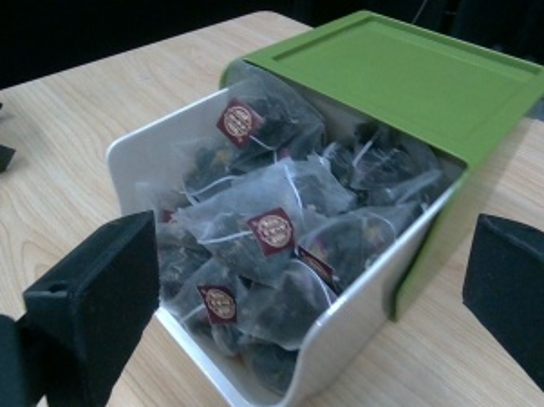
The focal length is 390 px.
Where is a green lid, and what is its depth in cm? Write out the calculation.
Pixel: (434, 85)
Edges: (284, 42), (517, 119)
Size in pixels = sqrt((517 - 284)^2 + (119 - 42)^2) = 245 px
Real size: about 13.6 cm
Depth = focal length * real size / size in pixels = 390 * 13.6 / 245 = 21.6 cm
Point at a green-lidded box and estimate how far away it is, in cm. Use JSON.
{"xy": [375, 69], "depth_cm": 22.7}
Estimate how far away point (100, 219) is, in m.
0.31
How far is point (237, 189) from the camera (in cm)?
19.1
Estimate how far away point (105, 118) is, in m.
0.41
